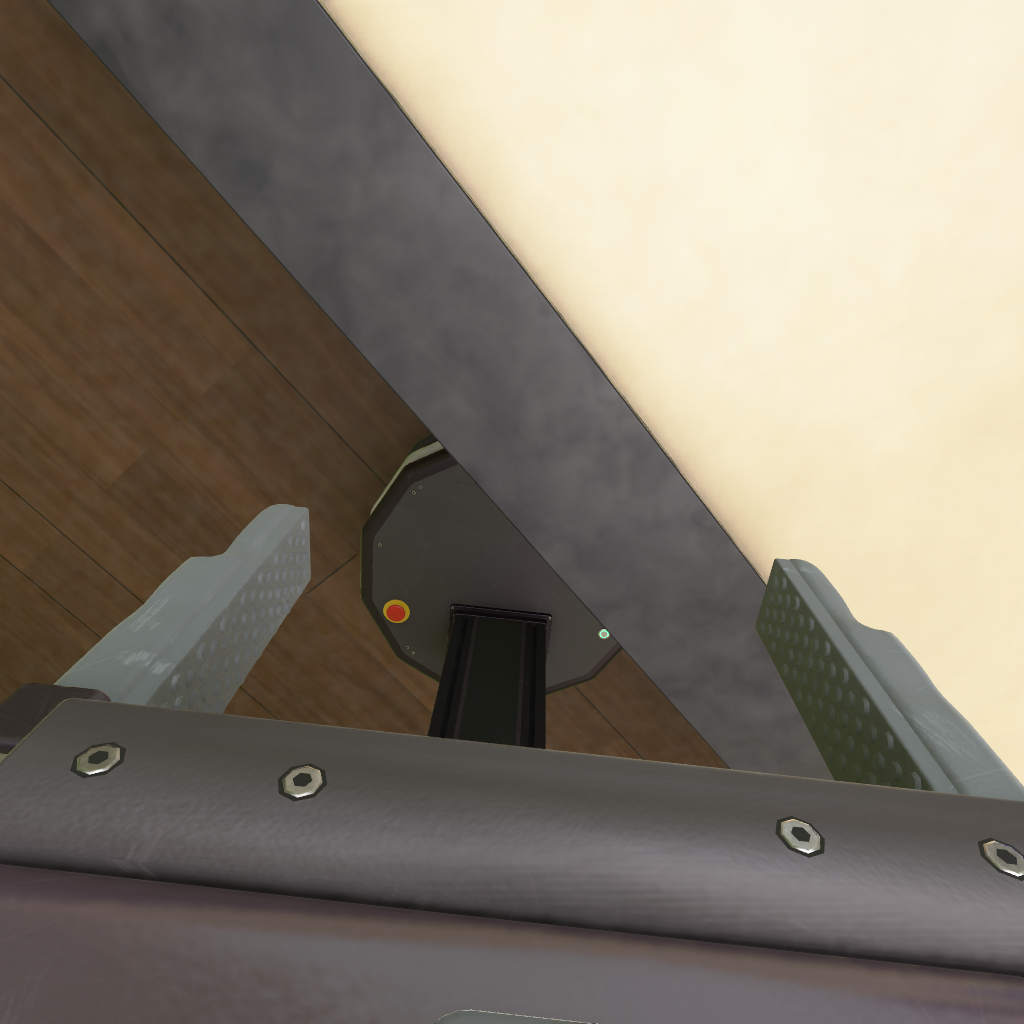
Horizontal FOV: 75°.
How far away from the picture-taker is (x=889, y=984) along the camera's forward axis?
5.4 centimetres

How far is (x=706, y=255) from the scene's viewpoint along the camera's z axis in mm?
439

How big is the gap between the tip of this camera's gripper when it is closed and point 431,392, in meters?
0.317

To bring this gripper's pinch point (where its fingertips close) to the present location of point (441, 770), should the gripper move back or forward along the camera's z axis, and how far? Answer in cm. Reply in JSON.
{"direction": "back", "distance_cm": 9.3}

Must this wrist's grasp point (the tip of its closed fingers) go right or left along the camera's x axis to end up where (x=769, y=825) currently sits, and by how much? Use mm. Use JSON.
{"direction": "right", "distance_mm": 20}

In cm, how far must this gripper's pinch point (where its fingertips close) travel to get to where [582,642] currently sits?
106.9

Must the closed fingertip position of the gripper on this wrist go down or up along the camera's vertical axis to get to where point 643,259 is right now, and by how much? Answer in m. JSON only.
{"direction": "up", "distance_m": 0.181}

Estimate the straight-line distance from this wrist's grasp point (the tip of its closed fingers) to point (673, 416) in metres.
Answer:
0.348

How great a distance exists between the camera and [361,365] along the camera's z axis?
128.5cm

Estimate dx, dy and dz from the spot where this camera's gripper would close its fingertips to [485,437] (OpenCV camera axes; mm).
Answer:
(-25, -66, 306)

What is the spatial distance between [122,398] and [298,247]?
1.115 m

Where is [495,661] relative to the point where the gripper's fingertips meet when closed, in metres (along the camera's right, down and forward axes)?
(-0.032, 0.223, 0.893)

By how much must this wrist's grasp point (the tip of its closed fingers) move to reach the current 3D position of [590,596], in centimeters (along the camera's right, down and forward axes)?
(5.5, 5.2, 35.3)

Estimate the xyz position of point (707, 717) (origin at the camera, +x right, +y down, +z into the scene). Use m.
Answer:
(0.163, 0.171, 0.557)

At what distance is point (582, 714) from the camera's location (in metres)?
1.592

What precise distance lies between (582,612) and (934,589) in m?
0.693

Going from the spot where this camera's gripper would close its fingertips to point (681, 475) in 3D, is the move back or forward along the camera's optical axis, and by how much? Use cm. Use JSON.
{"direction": "forward", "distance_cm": 31.1}

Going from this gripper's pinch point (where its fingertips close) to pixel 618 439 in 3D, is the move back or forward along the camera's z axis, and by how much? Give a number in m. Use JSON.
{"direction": "forward", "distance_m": 0.302}

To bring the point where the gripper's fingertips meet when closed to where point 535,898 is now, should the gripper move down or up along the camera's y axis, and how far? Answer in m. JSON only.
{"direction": "down", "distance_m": 0.020}

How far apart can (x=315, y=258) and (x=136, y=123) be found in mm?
1010
